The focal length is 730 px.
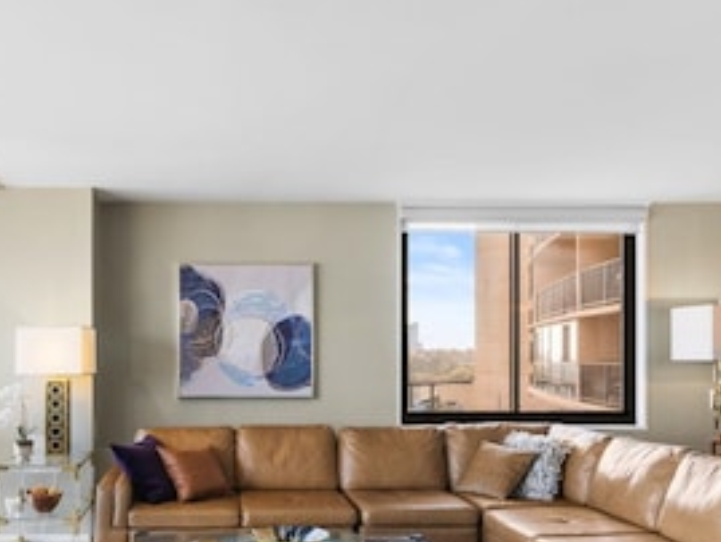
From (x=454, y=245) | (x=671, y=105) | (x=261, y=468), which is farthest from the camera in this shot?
(x=454, y=245)

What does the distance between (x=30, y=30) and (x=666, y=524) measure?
143 inches

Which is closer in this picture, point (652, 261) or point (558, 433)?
point (558, 433)

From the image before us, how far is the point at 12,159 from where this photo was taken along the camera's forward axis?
4.08m

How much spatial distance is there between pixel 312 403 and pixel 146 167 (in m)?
2.16

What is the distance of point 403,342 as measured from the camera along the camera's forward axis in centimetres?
574

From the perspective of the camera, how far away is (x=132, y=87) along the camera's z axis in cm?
314

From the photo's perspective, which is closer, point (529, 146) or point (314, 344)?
point (529, 146)

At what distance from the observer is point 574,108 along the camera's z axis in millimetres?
3810

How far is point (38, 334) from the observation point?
4204 mm

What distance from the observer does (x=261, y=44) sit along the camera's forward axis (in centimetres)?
282

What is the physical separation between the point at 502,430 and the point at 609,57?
2.73m

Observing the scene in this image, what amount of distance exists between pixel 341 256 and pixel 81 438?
91.7 inches

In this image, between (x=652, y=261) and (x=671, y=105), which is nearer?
(x=671, y=105)

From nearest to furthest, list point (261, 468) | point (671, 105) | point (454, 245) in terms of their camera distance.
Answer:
1. point (671, 105)
2. point (261, 468)
3. point (454, 245)

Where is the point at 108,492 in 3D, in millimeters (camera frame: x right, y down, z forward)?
(-1465, 1283, 3941)

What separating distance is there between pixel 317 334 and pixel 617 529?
7.86 ft

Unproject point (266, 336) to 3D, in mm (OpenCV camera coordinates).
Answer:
(-728, 496, 5392)

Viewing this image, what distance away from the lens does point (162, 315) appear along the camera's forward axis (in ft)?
17.3

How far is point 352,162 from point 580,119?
124 cm

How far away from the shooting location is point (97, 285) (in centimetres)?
506

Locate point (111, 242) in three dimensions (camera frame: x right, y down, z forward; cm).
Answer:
(-188, -21, 526)

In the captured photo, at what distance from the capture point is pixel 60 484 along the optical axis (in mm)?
4554
